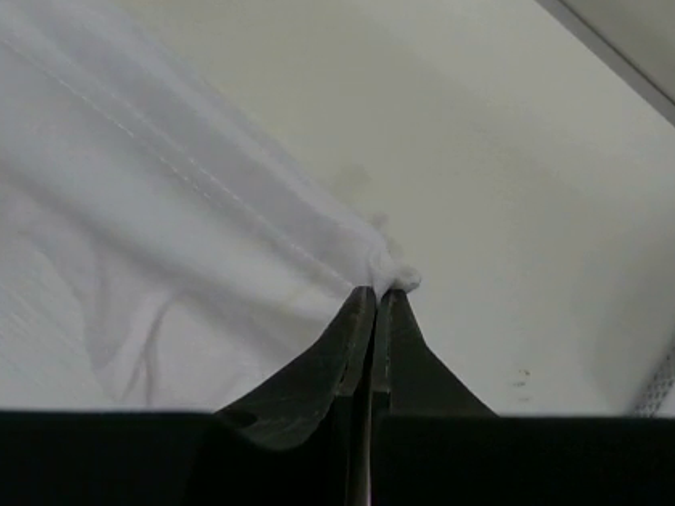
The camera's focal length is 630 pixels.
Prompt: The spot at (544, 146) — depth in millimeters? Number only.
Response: 563

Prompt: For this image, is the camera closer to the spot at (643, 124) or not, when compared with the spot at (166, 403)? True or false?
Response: false

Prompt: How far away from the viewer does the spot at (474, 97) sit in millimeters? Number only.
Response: 559

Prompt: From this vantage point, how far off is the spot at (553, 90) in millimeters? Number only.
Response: 571

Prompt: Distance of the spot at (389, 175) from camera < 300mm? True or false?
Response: false

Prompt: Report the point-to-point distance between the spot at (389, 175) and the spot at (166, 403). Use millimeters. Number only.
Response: 252

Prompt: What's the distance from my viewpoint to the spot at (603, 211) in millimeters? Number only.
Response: 565

